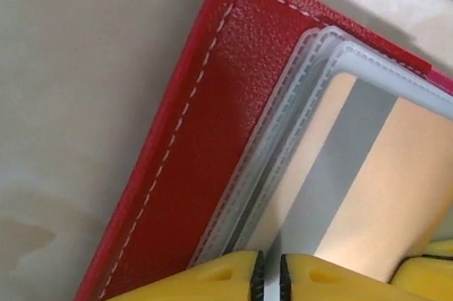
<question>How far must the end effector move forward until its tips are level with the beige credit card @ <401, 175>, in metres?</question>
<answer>0.017 m</answer>
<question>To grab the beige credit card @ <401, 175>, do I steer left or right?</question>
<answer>Right</answer>
